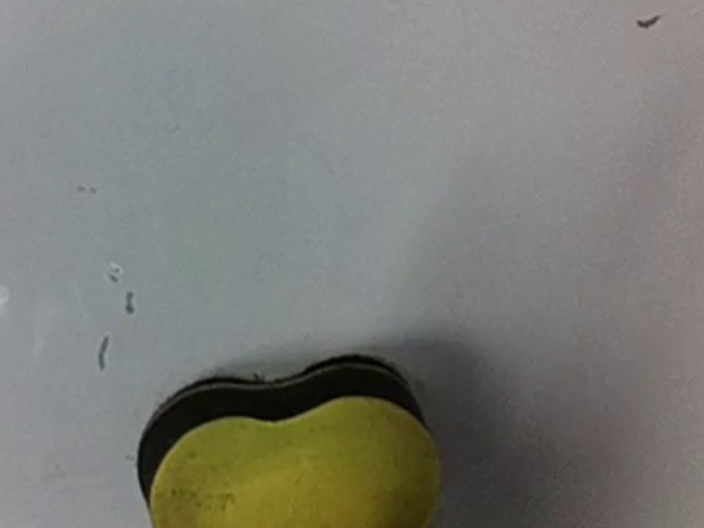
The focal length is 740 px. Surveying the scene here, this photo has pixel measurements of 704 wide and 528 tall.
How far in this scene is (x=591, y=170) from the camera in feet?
0.355

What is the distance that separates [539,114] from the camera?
0.344 ft

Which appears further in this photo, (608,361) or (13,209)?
(608,361)

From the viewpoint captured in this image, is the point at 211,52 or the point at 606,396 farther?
the point at 606,396

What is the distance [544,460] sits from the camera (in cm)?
11.4

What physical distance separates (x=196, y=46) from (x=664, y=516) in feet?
0.365

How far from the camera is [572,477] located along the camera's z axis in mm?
116

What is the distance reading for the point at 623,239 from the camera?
0.111 m

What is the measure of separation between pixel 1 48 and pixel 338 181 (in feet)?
0.161

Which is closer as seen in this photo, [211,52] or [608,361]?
[211,52]

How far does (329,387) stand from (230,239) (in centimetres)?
2.4

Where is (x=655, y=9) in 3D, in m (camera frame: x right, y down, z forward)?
(0.049, -0.040, 0.107)

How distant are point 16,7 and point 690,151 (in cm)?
10.4

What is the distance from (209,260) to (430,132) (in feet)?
0.116

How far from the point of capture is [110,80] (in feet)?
0.300

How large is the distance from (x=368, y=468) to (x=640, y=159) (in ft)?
0.209

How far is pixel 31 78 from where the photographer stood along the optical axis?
0.089 metres

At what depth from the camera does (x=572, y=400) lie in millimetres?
114

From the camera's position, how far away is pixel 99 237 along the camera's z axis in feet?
0.310

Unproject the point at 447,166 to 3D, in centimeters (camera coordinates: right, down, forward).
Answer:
(1.4, -1.4, 10.3)

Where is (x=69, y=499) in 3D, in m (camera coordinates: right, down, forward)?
(-0.041, 0.035, 0.099)
